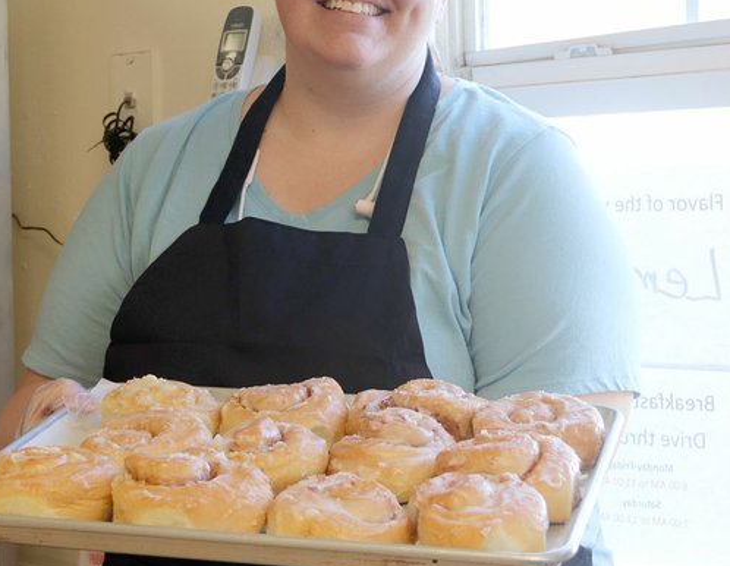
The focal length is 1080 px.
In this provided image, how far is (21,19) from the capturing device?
2466 mm

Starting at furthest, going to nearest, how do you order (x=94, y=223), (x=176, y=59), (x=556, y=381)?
(x=176, y=59) → (x=94, y=223) → (x=556, y=381)

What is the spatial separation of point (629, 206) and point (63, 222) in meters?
1.25

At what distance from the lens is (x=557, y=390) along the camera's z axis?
1288mm

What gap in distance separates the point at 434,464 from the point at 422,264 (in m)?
0.38

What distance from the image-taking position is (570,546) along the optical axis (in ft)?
2.81

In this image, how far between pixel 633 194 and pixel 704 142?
0.15 metres

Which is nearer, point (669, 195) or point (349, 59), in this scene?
point (349, 59)

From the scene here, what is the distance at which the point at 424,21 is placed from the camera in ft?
4.85

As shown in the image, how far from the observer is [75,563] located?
2.39 meters

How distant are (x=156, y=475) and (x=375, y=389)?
0.35 m

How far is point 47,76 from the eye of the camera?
7.98 feet

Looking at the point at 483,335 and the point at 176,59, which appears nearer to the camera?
the point at 483,335

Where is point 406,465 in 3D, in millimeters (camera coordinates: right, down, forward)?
(41, 178, 1069)

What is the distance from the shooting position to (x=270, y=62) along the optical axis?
2.03 m

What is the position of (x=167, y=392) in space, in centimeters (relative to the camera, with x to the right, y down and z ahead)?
(-22, 12, 125)

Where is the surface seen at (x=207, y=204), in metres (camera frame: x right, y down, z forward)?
(-0.22, -0.11, 1.55)

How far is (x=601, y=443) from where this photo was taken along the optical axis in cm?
108

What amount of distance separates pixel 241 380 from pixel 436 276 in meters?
0.29

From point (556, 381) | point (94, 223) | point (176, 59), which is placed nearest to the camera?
point (556, 381)

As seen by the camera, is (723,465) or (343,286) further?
(723,465)

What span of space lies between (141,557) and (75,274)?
0.46 meters

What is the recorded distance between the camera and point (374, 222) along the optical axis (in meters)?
1.44
